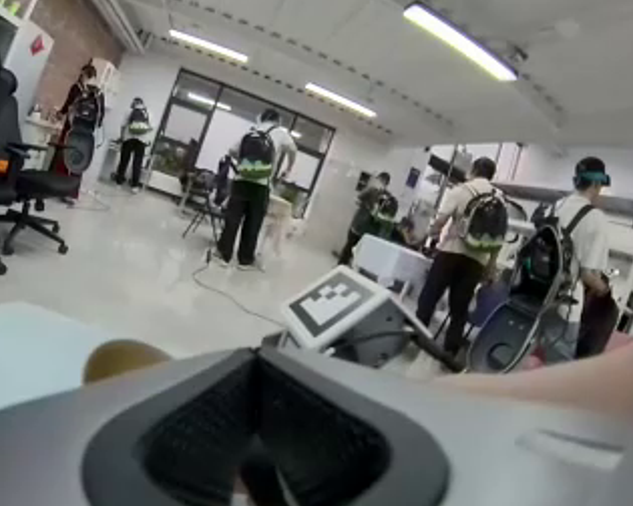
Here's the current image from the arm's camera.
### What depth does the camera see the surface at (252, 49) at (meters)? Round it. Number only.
3.8

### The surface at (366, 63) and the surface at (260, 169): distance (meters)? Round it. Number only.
2.4

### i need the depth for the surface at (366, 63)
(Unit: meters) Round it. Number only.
3.6

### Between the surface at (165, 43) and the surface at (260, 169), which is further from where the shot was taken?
surface at (165, 43)

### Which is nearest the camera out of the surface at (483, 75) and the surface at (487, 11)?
surface at (487, 11)

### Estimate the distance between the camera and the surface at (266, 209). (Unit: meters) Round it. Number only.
2.9

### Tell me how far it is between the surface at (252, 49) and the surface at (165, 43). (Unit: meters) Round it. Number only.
1.5

